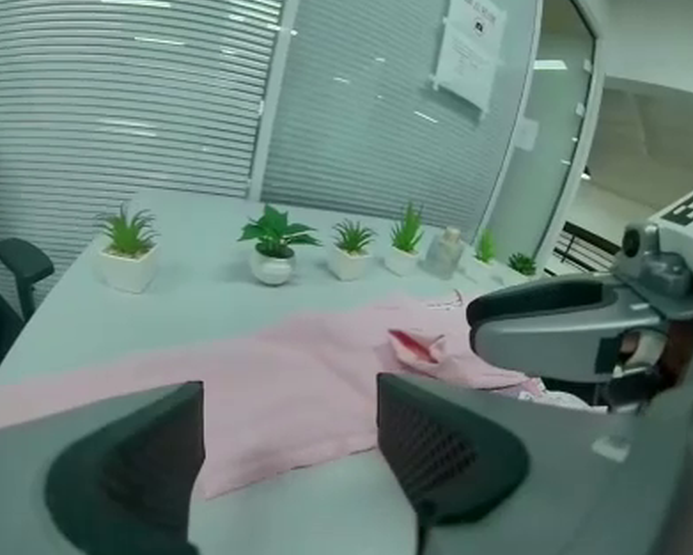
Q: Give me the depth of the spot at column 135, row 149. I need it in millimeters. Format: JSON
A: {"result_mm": 506}
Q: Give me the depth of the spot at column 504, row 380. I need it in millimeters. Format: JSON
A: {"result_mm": 295}
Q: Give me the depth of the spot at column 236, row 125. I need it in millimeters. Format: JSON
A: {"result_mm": 606}
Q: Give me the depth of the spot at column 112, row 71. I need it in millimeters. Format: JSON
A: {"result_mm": 378}
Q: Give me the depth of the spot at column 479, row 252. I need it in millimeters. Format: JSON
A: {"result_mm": 591}
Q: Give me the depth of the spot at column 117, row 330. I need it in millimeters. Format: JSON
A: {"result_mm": 185}
